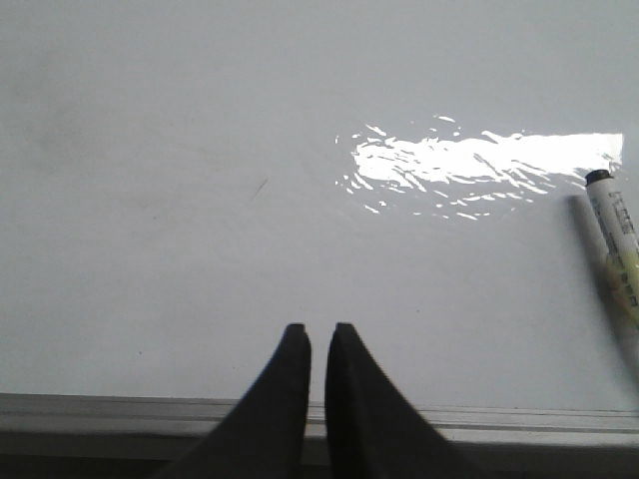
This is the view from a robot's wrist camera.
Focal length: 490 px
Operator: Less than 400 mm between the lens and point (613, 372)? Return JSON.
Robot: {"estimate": true}
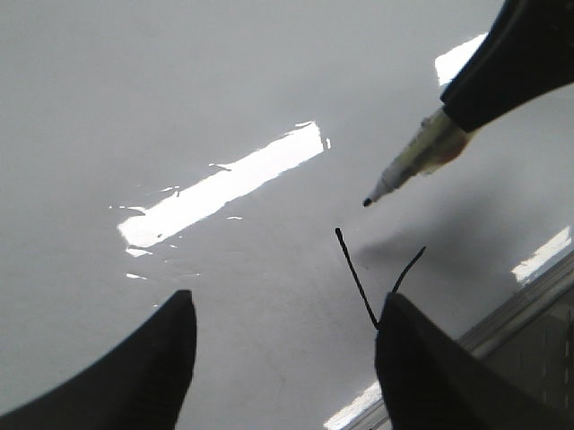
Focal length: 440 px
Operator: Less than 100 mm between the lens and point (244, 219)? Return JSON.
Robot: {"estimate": false}
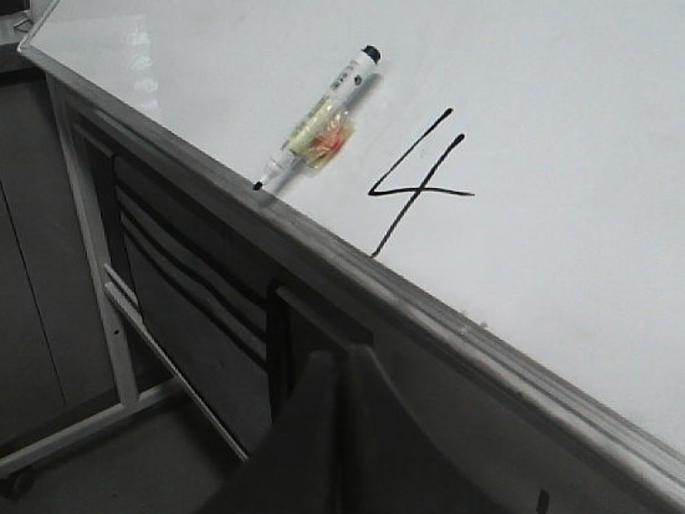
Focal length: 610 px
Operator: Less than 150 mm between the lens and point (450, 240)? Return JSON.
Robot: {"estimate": false}
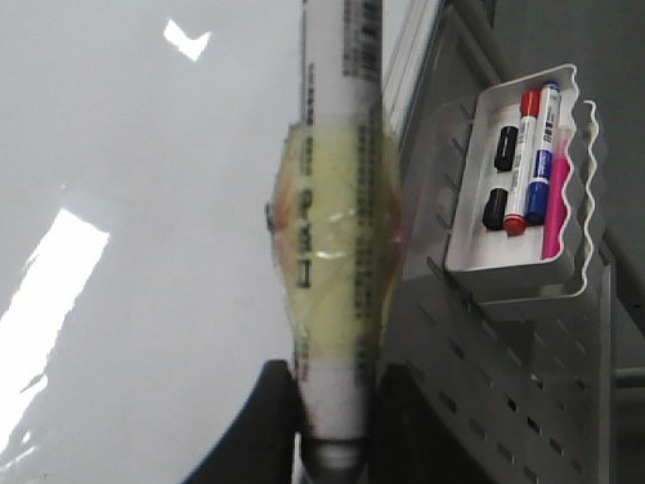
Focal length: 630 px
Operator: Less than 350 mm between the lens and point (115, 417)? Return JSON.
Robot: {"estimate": true}
